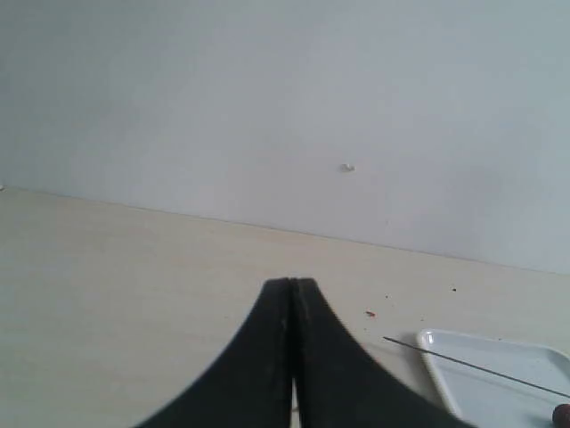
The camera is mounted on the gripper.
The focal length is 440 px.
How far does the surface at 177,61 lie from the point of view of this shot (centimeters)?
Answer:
Around 60.6 centimeters.
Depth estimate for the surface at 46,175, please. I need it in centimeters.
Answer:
Around 67.2 centimeters.
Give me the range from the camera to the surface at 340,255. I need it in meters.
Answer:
Around 0.680 meters.
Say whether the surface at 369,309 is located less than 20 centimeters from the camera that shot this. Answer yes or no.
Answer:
No.
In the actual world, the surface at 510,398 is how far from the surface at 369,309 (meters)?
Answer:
Around 0.171 meters.
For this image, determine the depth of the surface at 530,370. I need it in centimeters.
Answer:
Around 49.2 centimeters.
